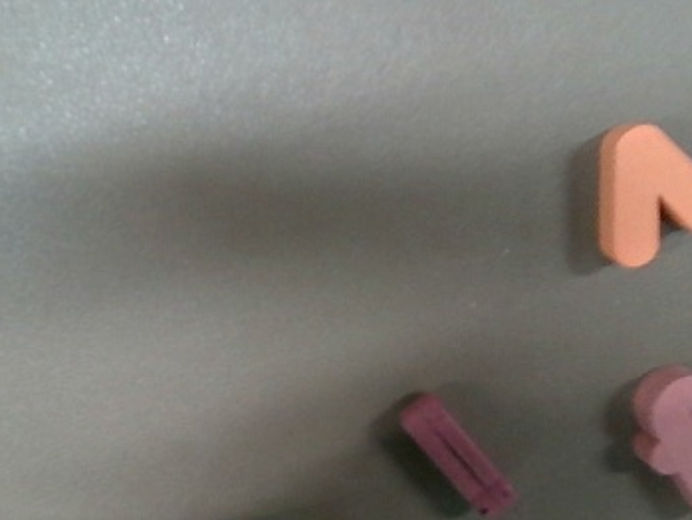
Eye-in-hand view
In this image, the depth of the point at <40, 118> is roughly 13 centimetres.
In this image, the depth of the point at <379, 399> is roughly 15 centimetres.
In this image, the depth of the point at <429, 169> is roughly 14 centimetres.
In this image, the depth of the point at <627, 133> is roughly 14 centimetres.
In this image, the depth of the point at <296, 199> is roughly 14 centimetres.
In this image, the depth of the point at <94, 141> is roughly 13 centimetres.
